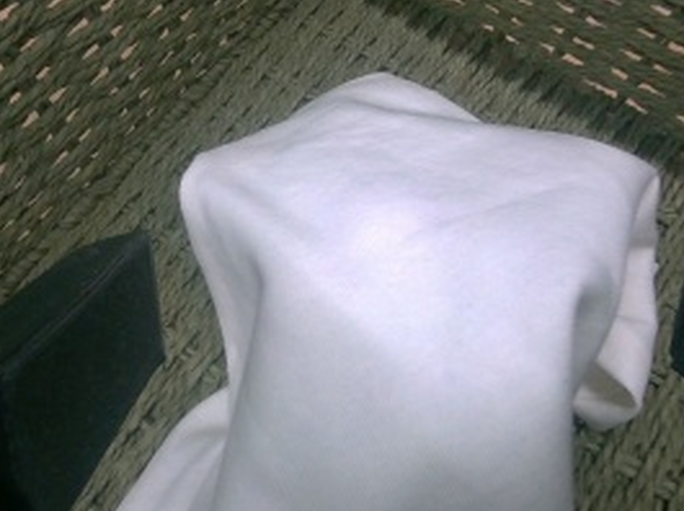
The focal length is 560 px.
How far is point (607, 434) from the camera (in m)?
0.164
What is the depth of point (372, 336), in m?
0.101
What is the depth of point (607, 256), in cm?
11.3
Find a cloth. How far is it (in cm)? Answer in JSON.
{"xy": [414, 318], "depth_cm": 10.2}
